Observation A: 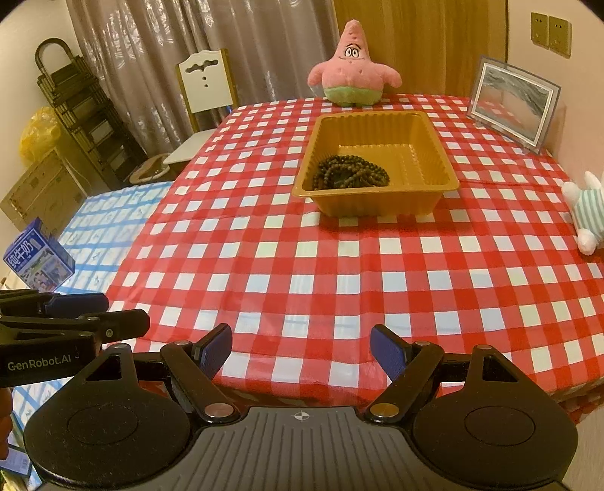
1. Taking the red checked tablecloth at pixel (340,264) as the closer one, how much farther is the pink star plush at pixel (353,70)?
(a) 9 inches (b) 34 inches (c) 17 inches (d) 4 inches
a
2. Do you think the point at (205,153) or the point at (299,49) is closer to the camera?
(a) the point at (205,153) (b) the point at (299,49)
a
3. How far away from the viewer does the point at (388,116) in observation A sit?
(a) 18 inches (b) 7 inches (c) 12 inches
a
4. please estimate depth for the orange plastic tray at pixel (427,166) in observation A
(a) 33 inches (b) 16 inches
b
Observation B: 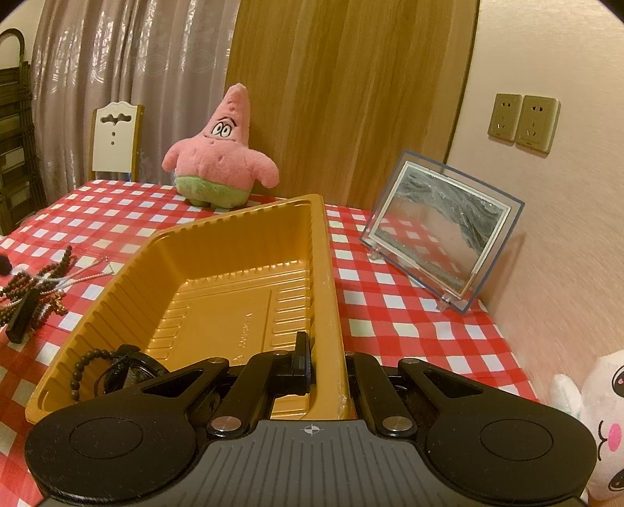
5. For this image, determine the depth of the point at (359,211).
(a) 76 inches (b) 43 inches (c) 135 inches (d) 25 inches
d
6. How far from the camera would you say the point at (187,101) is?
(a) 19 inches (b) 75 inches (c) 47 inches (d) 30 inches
c
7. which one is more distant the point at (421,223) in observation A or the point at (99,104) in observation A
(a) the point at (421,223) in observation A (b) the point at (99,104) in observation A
b
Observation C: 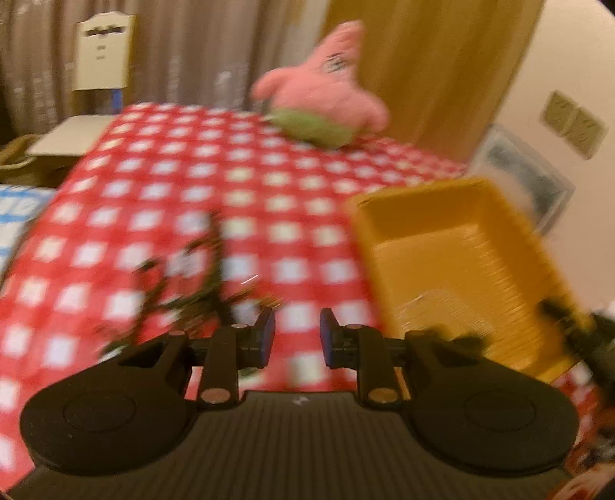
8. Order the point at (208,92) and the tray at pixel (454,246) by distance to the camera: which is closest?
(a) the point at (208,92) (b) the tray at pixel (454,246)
b
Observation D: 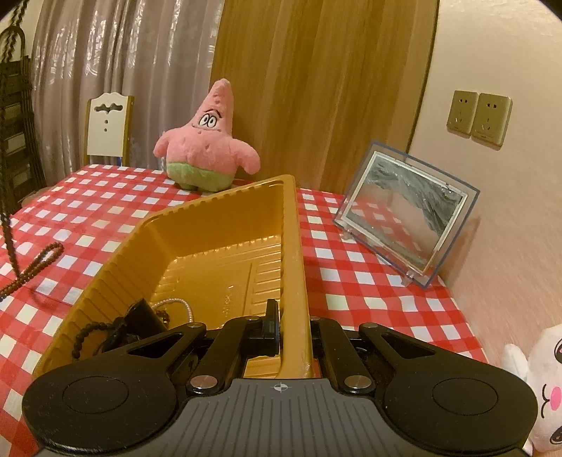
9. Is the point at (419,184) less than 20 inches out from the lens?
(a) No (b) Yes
b
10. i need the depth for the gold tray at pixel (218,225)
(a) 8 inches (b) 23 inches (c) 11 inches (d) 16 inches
c
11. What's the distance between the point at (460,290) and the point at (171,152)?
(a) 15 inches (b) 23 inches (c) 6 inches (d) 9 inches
b
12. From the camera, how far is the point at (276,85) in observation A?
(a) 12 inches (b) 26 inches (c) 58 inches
c
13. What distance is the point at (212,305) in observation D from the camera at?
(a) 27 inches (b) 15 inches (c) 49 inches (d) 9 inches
d
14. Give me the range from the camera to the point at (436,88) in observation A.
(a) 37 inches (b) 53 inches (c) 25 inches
c
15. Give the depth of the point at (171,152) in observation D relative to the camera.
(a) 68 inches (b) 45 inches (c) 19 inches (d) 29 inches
c
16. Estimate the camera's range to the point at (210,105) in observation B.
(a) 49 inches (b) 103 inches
a
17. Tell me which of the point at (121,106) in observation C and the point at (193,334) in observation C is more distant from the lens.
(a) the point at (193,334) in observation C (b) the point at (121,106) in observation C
b
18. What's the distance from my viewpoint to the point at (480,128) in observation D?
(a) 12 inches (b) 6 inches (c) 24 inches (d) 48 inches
a
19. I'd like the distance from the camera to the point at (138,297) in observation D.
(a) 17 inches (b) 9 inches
b
